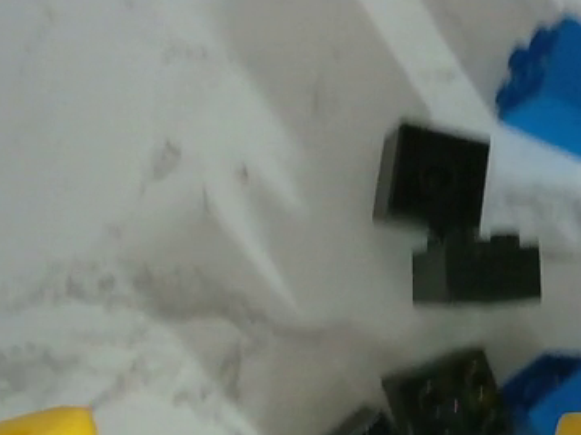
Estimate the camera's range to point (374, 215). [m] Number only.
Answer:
0.216
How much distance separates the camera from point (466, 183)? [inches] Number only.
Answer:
8.1
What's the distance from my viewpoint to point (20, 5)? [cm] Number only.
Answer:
21.7
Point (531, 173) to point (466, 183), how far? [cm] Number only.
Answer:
4.4
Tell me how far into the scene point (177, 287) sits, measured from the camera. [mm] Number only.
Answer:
209
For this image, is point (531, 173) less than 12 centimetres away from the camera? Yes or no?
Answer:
no
